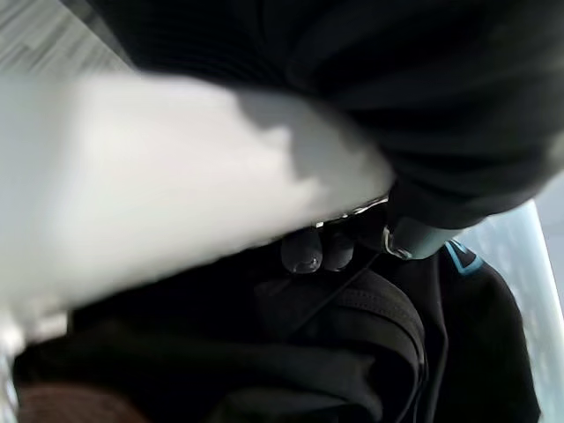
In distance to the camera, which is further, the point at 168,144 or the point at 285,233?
the point at 285,233

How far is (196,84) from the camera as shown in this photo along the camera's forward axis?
67mm

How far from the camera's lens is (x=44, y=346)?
0.086 meters

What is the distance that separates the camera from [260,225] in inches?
3.62

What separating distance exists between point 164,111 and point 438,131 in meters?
0.062

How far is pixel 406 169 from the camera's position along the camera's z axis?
7.6 centimetres

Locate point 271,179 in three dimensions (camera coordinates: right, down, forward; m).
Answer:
(-0.005, -0.014, 0.082)

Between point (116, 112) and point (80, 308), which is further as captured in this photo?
point (80, 308)

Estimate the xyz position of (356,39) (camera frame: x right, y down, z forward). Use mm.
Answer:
(13, -36, 53)

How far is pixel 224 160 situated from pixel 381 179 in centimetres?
4.7

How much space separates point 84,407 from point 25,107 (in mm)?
87

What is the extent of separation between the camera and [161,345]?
0.367ft

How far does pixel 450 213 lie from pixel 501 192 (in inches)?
0.57

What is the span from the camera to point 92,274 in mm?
72

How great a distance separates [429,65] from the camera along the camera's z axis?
0.051 meters

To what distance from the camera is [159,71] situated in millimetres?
72

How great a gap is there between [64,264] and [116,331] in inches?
2.15

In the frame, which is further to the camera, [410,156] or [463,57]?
[410,156]

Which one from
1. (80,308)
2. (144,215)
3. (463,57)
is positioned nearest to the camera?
(463,57)

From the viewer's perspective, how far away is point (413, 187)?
81mm

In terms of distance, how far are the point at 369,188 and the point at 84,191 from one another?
0.249 feet

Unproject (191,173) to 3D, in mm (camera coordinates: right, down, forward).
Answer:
(-25, -14, 72)

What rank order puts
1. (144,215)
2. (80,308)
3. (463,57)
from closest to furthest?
(463,57), (144,215), (80,308)
